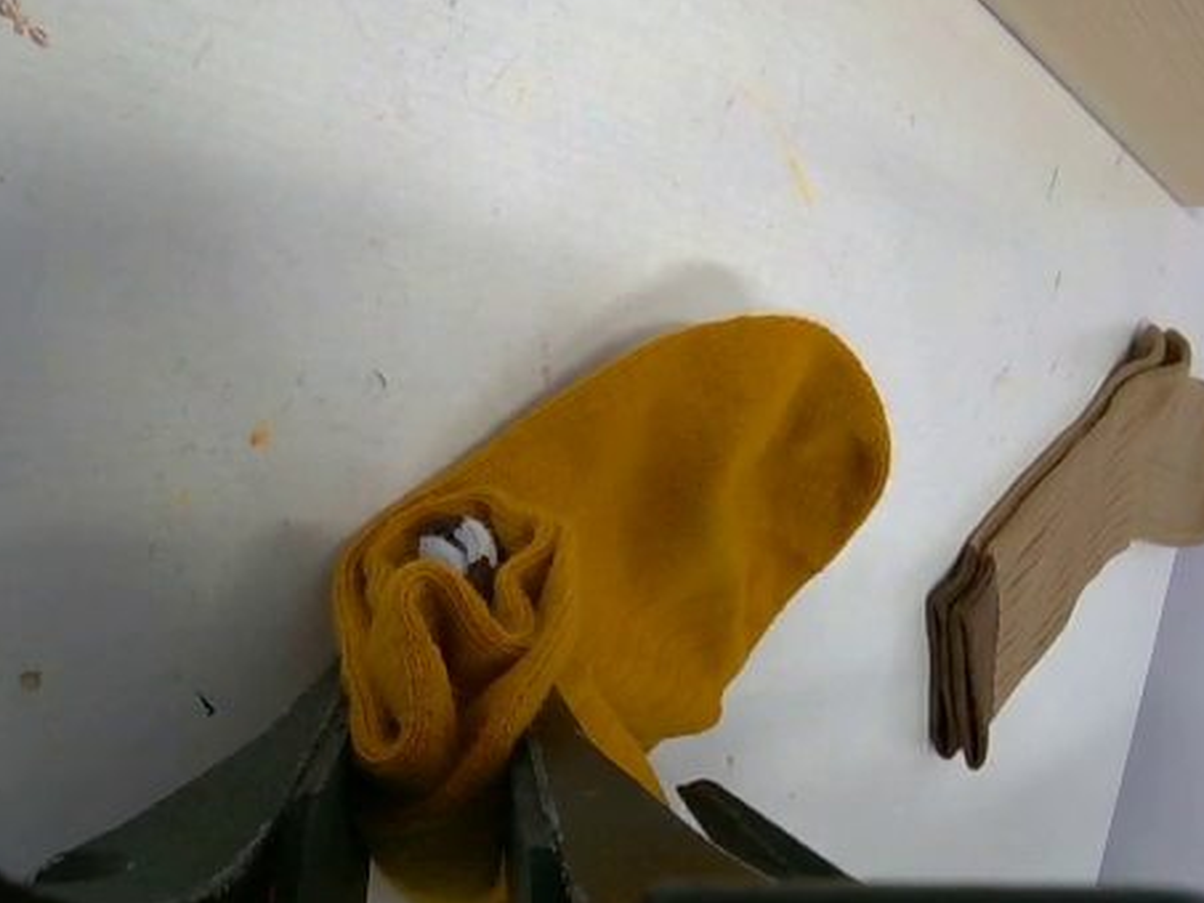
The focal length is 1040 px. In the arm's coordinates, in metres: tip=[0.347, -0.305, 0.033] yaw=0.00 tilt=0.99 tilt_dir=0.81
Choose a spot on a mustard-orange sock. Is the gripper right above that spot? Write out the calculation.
Mustard-orange sock: pixel (716, 505)
Spot straight below the gripper: (350, 643)
Error right in the picture ≈ 0.070 m
Error up in the picture ≈ 0.016 m
Picture right, in the arm's axes = (cos(yaw), sin(yaw)) = (cos(0.00), sin(0.00)) = (1.000, 0.000)
Picture up, in the arm's axes = (-sin(yaw), cos(yaw)) = (0.000, 1.000)
Move = error right · picture right + error up · picture up = 0.070 · (1.000, 0.000) + 0.016 · (0.000, 1.000) = (0.070, 0.016) m
Goal = tip + move = (0.347, -0.305) + (0.070, 0.016) = (0.417, -0.289) m
Distance to move = √(0.070² + 0.016²) = 0.072 m
Lined up (within 0.02 m)? 0.072 ≥ 0.02, so no
